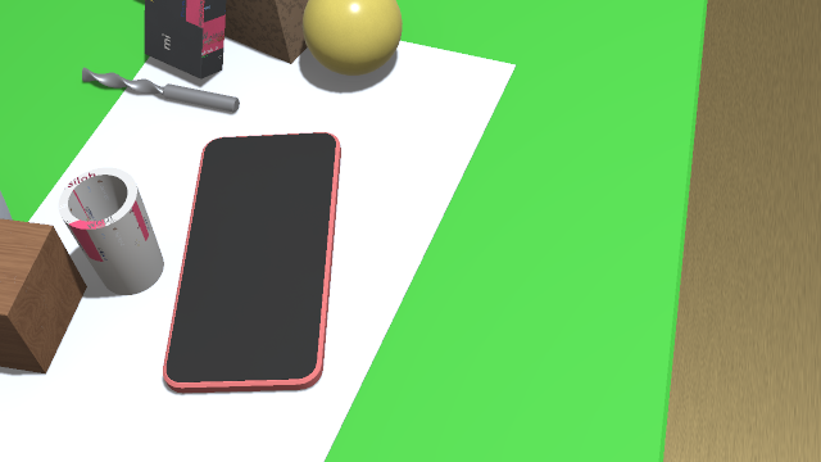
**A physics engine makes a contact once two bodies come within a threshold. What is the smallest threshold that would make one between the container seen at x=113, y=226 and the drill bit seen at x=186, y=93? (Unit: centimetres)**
10

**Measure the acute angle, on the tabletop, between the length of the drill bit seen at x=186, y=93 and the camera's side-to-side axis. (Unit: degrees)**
20

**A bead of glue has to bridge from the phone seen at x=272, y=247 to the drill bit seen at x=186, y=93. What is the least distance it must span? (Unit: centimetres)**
2

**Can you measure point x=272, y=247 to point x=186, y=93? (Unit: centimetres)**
13

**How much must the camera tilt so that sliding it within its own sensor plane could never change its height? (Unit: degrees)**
38

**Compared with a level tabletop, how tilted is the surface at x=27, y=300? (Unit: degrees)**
90

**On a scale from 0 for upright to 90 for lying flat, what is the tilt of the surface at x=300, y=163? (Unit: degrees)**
90

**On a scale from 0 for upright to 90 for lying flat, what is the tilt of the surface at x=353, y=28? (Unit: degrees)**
38

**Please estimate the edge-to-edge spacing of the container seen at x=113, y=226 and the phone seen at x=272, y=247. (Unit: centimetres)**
1

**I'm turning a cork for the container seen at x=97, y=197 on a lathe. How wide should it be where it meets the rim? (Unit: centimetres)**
3

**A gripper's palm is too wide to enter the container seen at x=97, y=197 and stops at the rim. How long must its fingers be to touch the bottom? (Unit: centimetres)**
6

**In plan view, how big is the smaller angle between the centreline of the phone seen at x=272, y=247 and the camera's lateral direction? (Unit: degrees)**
88

